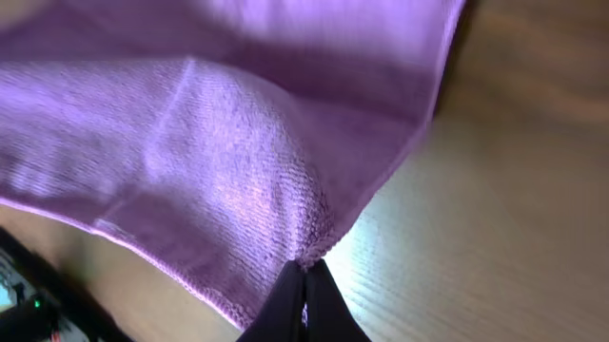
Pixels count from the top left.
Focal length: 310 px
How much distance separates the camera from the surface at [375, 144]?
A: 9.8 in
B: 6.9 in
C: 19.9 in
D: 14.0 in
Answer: B
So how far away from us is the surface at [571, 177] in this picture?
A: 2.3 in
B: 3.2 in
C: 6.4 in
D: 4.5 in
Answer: C
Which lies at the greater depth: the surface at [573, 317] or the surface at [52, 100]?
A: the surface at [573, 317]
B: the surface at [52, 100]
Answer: B
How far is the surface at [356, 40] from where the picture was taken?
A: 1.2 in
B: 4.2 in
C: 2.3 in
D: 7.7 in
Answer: D
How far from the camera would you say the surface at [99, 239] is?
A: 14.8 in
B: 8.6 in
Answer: A
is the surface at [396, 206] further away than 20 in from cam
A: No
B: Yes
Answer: A
